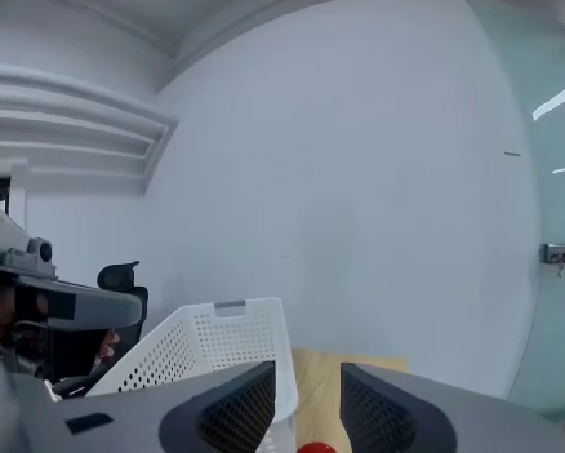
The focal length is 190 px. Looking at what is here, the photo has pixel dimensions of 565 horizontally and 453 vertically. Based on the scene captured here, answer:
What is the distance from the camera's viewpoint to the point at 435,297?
616mm

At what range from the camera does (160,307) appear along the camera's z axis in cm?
142.6

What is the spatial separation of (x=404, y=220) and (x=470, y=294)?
0.428m

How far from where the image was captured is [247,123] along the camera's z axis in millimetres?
1026

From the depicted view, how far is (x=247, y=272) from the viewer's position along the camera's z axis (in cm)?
101.6

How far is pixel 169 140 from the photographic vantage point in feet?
4.365

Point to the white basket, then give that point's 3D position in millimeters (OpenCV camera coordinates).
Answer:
(210, 341), at (-194, 287, 443)

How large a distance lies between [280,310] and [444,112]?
0.973 metres

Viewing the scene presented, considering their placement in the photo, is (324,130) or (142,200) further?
(142,200)

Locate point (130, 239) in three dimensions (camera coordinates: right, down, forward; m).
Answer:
(-1.178, 0.054, 1.365)

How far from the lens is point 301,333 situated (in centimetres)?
87.3

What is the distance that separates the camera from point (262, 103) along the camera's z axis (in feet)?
3.240

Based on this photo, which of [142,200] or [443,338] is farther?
[142,200]

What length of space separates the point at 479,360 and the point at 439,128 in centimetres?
105.0

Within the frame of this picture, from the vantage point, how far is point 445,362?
1.828ft

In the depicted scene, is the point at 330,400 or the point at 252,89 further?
the point at 252,89

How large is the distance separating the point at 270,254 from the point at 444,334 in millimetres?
893

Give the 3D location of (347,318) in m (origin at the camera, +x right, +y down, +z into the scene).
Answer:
(0.288, 0.406, 0.775)
